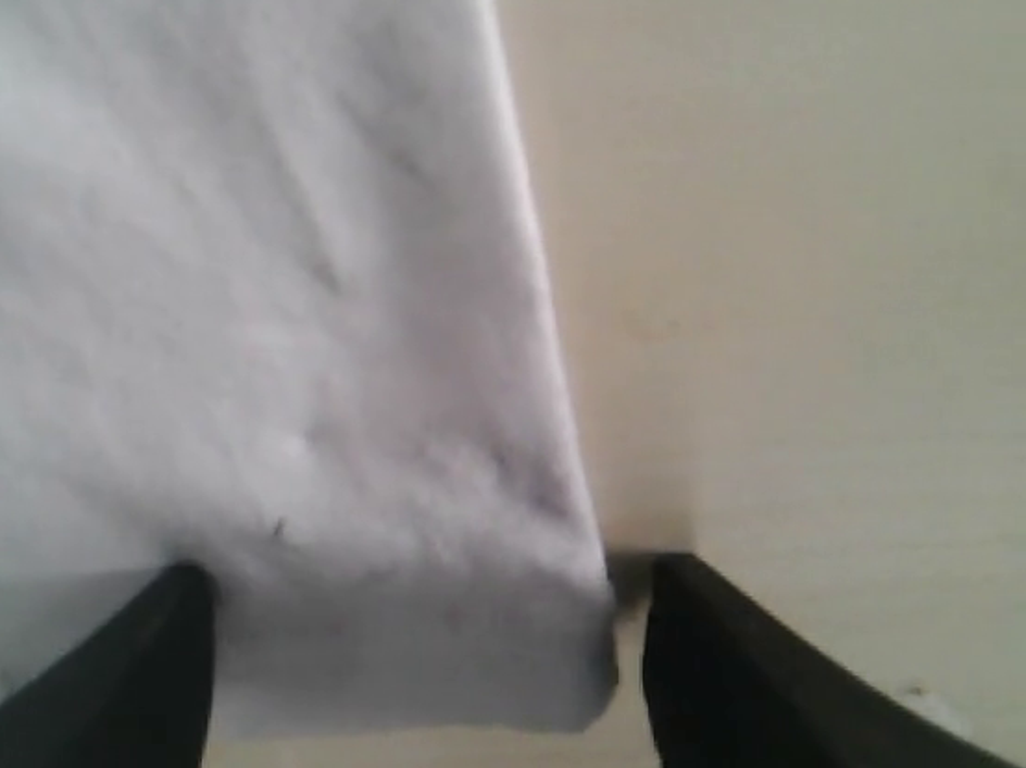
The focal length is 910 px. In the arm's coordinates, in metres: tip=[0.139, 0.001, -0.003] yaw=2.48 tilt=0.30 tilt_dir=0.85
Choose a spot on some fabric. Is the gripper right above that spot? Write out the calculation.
Fabric: at (197, 289)
Going straight down, the gripper lands at: (440, 594)
Error right in the image: about -0.027 m
Error up in the image: about 0.048 m
Image right, in the arm's axes = (cos(yaw), sin(yaw)) = (cos(2.48), sin(2.48)) = (-0.789, 0.614)
Image up, in the arm's axes = (-sin(yaw), cos(yaw)) = (-0.614, -0.789)
Move = error right * image right + error up * image up = -0.027 * (-0.789, 0.614) + 0.048 * (-0.614, -0.789) = (-0.008, -0.054) m
New position = tip + move = (0.139, 0.001) + (-0.008, -0.054) = (0.131, -0.053) m
Length of the move = sqrt((-0.008)^2 + (-0.054)^2) = 0.055 m
Lined up (within 0.02 m)? 0.055 >= 0.02, so no
